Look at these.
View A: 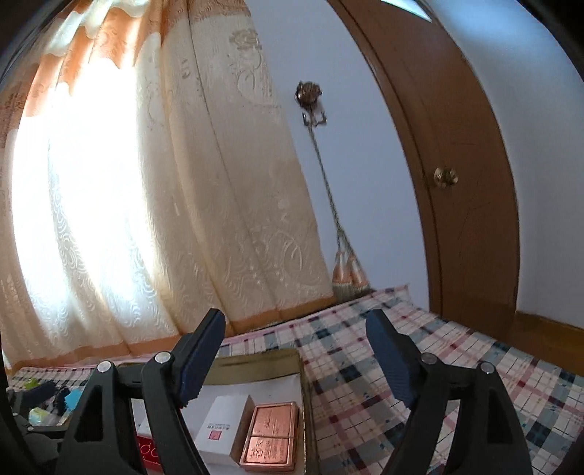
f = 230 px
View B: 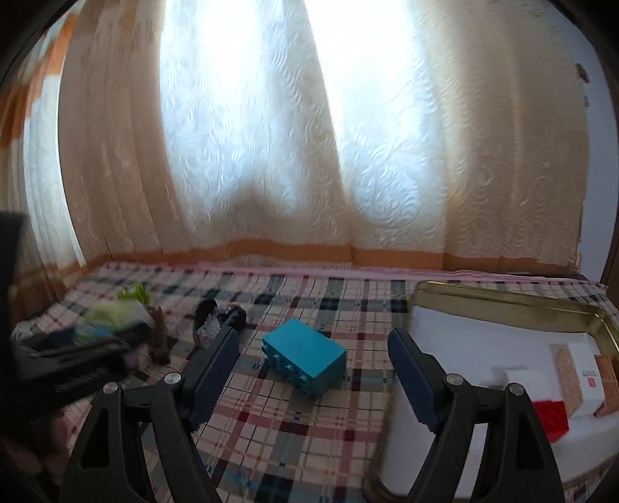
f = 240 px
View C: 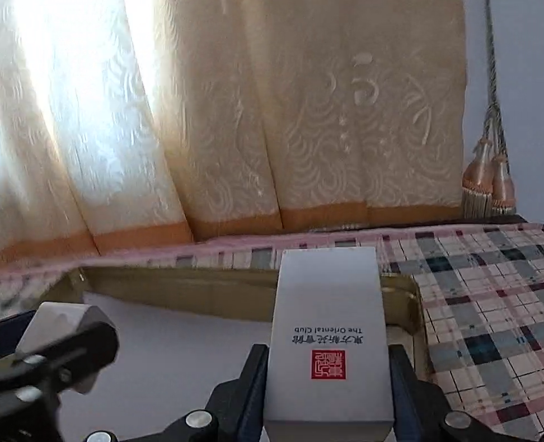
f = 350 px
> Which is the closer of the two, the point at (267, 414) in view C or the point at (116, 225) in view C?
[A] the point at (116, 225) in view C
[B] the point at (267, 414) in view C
[B] the point at (267, 414) in view C
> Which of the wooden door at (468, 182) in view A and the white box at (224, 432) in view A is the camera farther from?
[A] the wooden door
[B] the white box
[A] the wooden door
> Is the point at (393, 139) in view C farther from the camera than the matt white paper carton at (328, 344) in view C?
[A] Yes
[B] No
[A] Yes
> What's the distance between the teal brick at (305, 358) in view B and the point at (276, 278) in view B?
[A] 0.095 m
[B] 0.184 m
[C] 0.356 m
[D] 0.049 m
[B] 0.184 m
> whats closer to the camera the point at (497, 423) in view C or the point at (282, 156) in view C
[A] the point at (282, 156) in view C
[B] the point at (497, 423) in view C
[B] the point at (497, 423) in view C
